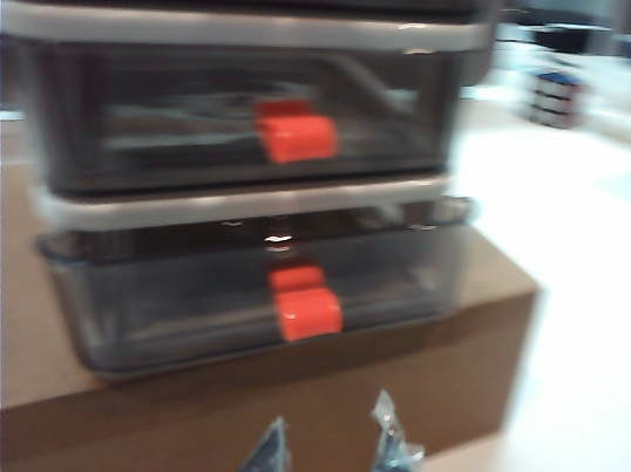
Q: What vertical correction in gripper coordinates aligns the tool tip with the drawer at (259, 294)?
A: Down by 0.027 m
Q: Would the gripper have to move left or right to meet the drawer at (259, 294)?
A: Left
